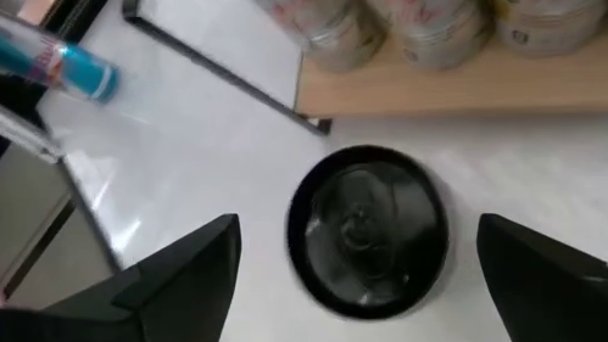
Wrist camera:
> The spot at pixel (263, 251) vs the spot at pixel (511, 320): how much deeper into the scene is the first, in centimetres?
22.6 centimeters
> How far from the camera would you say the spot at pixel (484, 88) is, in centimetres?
22.2 centimeters
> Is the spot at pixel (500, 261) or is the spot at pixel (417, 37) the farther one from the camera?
the spot at pixel (417, 37)
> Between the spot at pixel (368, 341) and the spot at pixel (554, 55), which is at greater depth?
the spot at pixel (368, 341)
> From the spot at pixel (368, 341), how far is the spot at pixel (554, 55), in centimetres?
20.8 centimeters
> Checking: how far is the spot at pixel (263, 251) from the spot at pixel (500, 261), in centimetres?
24.1 centimeters
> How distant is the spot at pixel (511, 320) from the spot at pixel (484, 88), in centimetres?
16.5 centimeters
